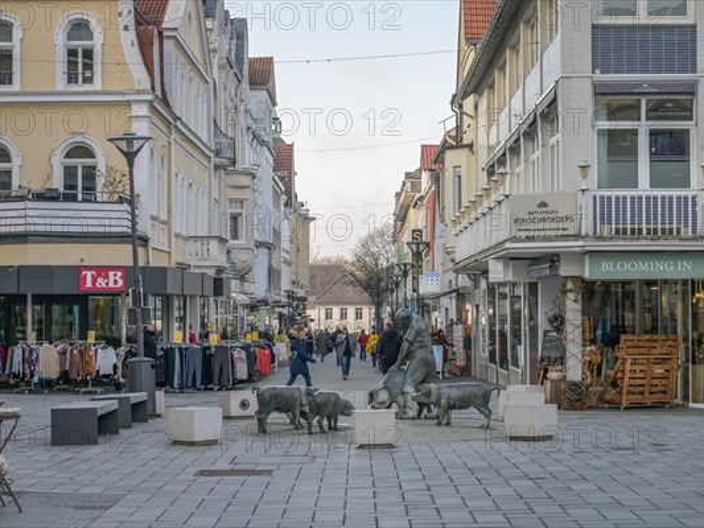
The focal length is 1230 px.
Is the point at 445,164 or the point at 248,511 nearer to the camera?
the point at 248,511

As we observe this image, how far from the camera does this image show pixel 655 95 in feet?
76.0

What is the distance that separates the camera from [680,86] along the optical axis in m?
22.9

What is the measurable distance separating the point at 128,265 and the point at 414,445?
1597 cm

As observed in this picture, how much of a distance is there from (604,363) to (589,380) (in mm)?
723

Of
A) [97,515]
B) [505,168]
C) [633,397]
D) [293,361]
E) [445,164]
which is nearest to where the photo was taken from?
[97,515]

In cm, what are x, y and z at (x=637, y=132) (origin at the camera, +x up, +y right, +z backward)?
(249, 540, -2329)

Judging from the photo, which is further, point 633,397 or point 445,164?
point 445,164

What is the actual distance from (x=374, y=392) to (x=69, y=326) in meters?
13.5

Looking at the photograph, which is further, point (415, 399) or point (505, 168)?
point (505, 168)

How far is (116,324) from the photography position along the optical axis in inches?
1246

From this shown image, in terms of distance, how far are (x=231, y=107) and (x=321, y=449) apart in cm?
4260

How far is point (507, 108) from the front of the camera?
107 ft

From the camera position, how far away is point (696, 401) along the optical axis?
23.1m

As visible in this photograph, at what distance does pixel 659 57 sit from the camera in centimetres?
2307

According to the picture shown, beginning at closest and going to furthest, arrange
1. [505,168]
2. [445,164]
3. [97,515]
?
1. [97,515]
2. [505,168]
3. [445,164]

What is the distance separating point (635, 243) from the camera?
2199 cm

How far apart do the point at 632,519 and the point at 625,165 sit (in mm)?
13642

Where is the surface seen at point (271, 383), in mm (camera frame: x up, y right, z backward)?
(-3474, -2342, -35715)

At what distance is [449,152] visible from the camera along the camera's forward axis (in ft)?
146

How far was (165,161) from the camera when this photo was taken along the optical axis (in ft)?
126

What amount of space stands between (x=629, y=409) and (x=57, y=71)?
18713 mm

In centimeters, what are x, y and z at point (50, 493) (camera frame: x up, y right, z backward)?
(-235, -309, -1260)
